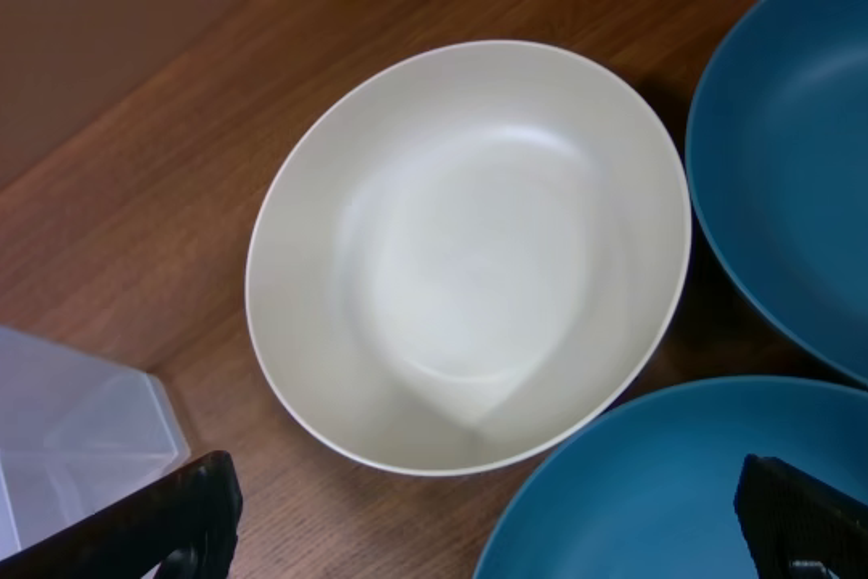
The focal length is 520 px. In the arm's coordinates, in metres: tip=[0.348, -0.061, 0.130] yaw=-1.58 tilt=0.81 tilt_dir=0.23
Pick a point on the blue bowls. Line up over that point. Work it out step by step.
Blue bowls: pixel (698, 481)
Spot straight below the gripper: (572, 479)
Offset right in the image ≈ 0.046 m
Offset up in the image ≈ -0.001 m
Image right, in the arm's axes = (cos(yaw), sin(yaw)) = (cos(-1.58), sin(-1.58)) = (-0.009, -1.000)
Image up, in the arm's axes = (-sin(yaw), cos(yaw)) = (1.000, -0.009)
Move = offset right * image right + offset up * image up = 0.046 * (-0.009, -1.000) + (-0.001) * (1.000, -0.009) = (-0.001, -0.046) m
New position = tip + move = (0.348, -0.061) + (-0.001, -0.046) = (0.347, -0.107) m
Distance to move = sqrt((-0.001)^2 + (-0.046)^2) = 0.046 m
Already lined up (within 0.02 m)? 0.046 >= 0.02, so no
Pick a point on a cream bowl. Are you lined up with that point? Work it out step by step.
Cream bowl: pixel (473, 256)
Spot straight below the gripper: (572, 479)
Offset right in the image ≈ -0.052 m
Offset up in the image ≈ 0.110 m
Image right, in the arm's axes = (cos(yaw), sin(yaw)) = (cos(-1.58), sin(-1.58)) = (-0.009, -1.000)
Image up, in the arm's axes = (-sin(yaw), cos(yaw)) = (1.000, -0.009)
Move = offset right * image right + offset up * image up = -0.052 * (-0.009, -1.000) + 0.110 * (1.000, -0.009) = (0.110, 0.051) m
New position = tip + move = (0.348, -0.061) + (0.110, 0.051) = (0.458, -0.010) m
Distance to move = sqrt(0.110^2 + 0.051^2) = 0.121 m
Lined up (within 0.02 m)? 0.121 >= 0.02, so no
